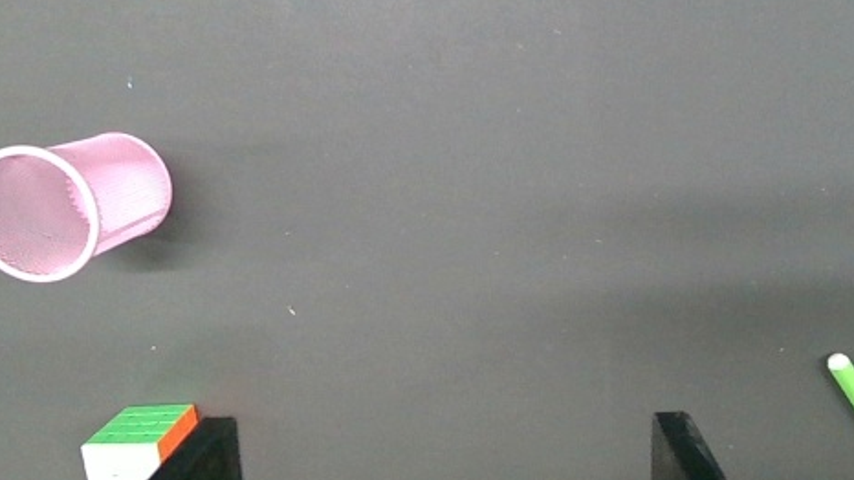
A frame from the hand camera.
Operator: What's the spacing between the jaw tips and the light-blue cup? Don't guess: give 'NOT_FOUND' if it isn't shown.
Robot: NOT_FOUND
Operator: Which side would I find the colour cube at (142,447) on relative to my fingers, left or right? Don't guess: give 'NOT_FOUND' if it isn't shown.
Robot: left
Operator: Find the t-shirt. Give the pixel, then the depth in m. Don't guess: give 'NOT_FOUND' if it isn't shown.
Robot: NOT_FOUND
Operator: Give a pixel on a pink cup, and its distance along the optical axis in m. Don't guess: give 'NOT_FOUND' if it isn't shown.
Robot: (63,207), 0.494 meters
